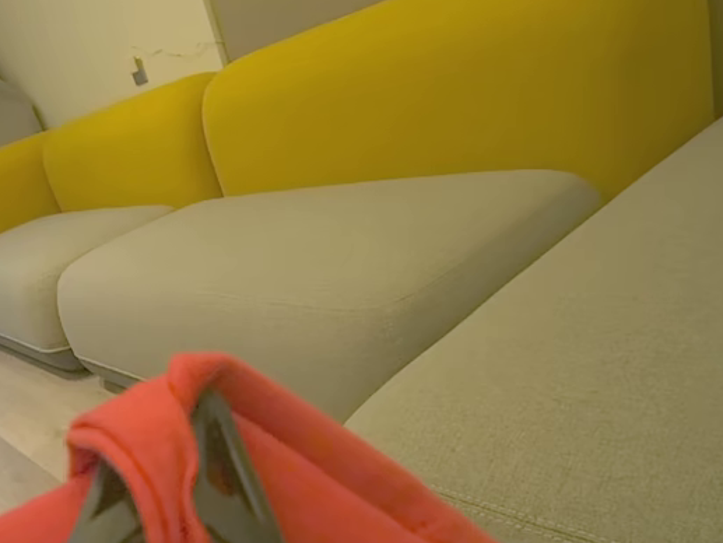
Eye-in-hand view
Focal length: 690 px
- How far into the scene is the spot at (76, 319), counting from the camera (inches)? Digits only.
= 64.0
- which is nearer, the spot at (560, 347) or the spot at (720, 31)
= spot at (560, 347)
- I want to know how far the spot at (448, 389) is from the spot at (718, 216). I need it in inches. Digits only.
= 14.5
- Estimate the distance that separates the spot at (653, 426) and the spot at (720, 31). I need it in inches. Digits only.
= 41.3
